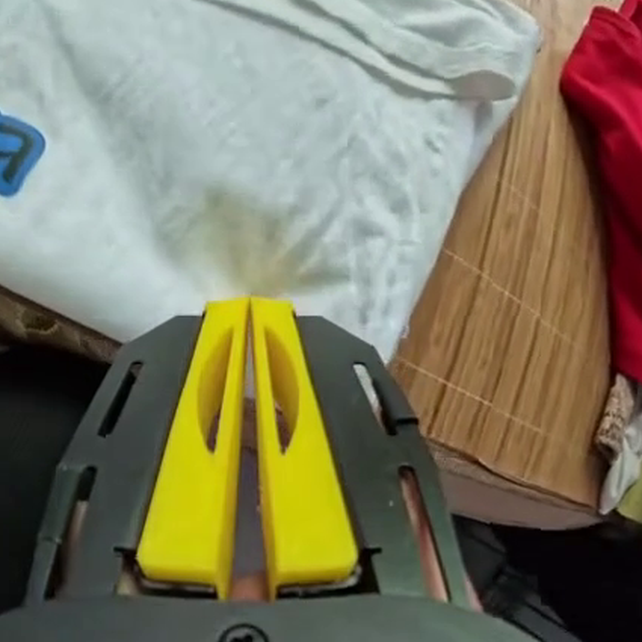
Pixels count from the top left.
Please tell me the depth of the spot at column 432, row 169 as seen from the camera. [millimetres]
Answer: approximately 249 mm
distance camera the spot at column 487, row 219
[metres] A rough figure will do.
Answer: approximately 0.31 m
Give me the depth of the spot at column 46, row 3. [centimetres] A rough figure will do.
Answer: approximately 16 cm
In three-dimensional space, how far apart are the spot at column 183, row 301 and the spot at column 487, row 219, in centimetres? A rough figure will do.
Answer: approximately 23 cm
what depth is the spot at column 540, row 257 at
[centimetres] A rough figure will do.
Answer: approximately 33 cm
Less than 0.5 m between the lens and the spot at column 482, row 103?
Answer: yes
